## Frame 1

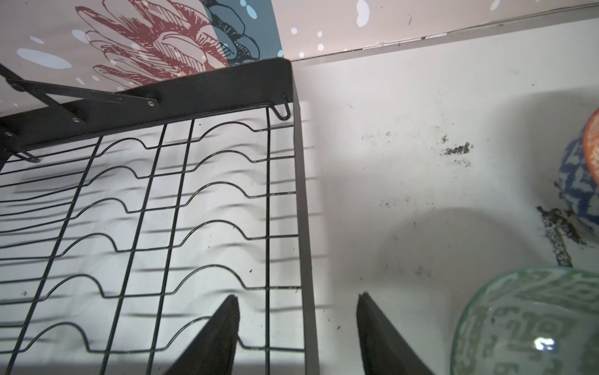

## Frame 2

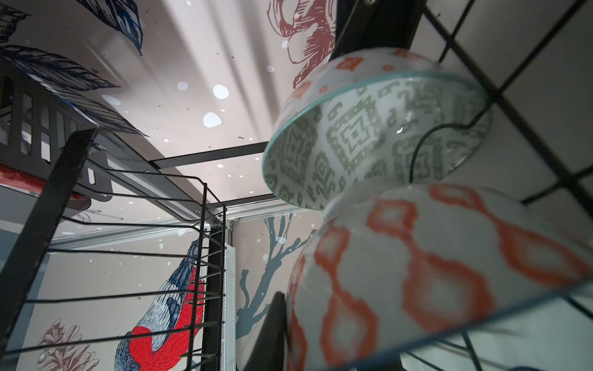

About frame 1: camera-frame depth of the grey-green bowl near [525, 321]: 139 mm
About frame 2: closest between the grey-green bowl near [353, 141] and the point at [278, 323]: the point at [278, 323]
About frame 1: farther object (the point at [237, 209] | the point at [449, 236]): the point at [237, 209]
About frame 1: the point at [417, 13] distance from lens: 273 mm
